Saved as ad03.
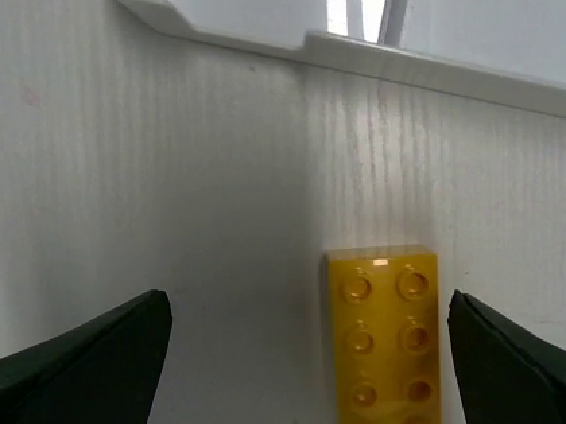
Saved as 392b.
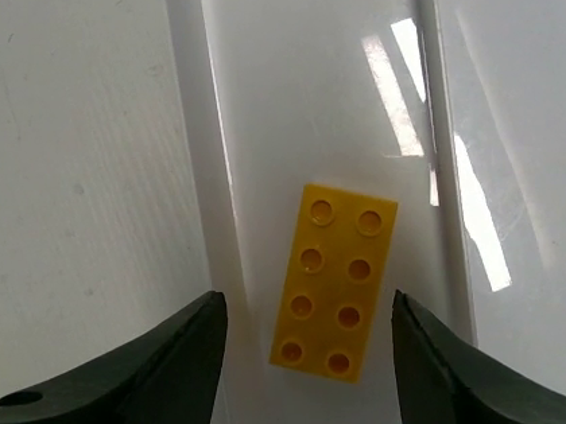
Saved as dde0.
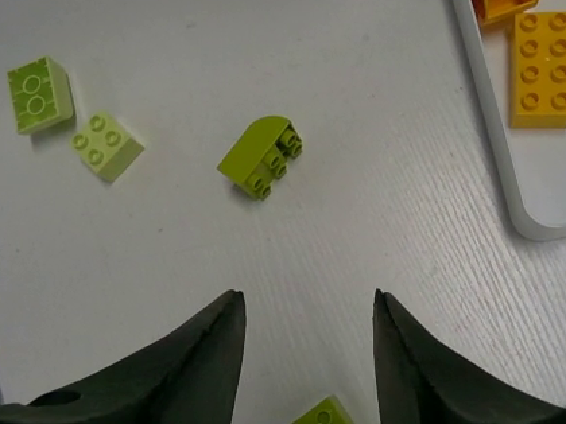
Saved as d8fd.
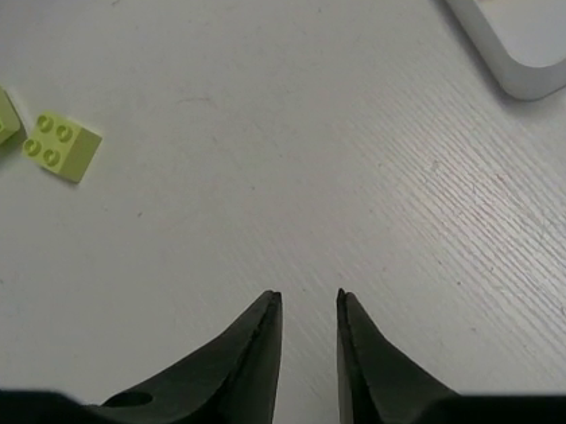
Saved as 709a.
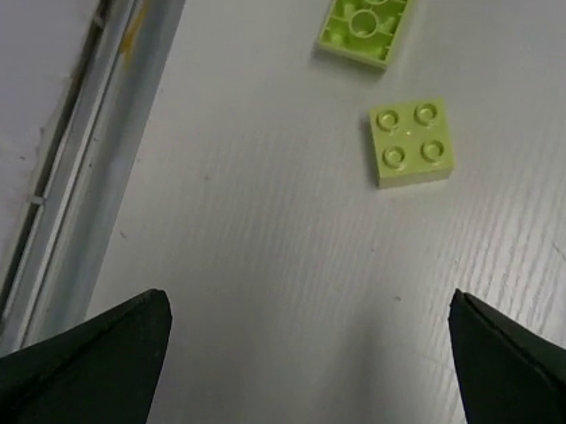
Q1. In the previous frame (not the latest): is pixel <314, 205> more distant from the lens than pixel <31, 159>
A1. no

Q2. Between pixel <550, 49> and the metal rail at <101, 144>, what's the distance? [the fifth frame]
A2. 21.6 cm

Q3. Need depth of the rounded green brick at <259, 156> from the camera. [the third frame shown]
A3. 30.6 cm

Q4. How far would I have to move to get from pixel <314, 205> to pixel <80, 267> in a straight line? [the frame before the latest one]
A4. 14.8 cm

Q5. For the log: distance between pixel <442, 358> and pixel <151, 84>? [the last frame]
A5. 18.7 cm

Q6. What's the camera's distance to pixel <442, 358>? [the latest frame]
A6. 21.5 cm

